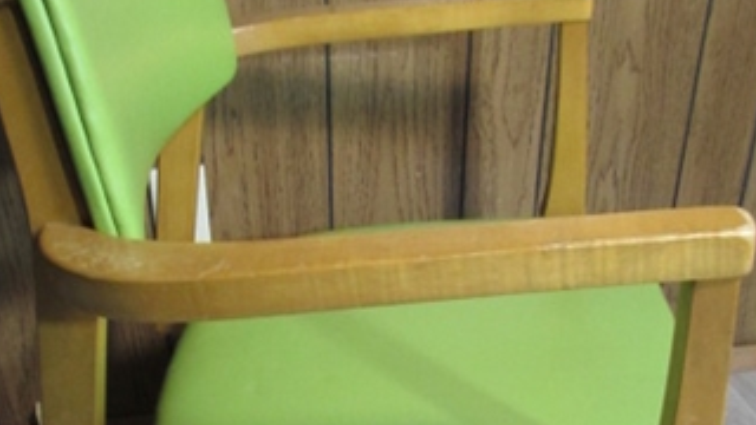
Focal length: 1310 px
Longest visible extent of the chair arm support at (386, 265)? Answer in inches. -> ~18 inches
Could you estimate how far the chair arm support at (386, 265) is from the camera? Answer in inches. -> ~32 inches
